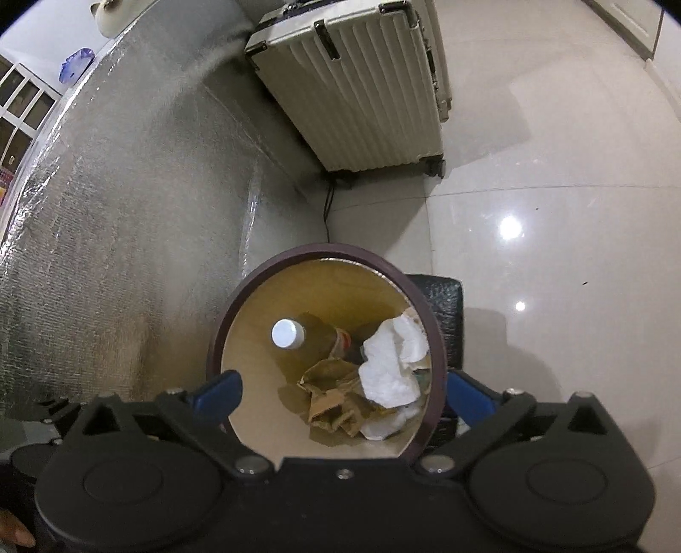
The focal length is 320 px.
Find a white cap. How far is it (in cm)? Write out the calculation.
Pixel: (287, 334)
Opposite edges: (270, 334), (304, 334)
Apparent size = 304 - 270 = 34 px
Physical size: about 3.8 cm
Depth = focal length * physical size / apparent size = 320 * 3.8 / 34 = 35.8 cm
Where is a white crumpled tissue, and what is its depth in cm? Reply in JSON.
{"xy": [389, 361], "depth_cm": 37.2}
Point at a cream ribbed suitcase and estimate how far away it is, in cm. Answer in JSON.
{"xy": [357, 93], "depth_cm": 57.8}
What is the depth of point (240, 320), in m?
0.339
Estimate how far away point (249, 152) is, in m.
0.538
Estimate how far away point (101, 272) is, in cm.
26.1
